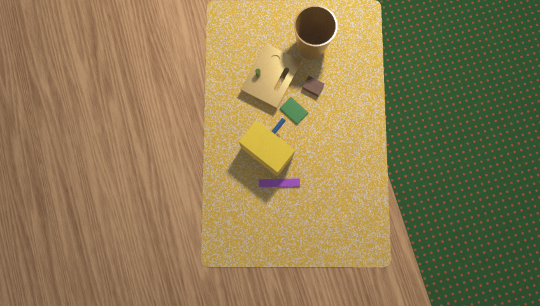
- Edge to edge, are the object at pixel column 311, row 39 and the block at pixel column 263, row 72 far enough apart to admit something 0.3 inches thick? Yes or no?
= yes
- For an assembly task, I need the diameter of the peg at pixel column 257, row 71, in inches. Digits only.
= 0.4
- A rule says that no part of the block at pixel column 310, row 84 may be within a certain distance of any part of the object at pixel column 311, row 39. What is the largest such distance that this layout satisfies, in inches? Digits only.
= 1.6
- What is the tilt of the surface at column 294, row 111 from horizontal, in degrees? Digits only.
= 0
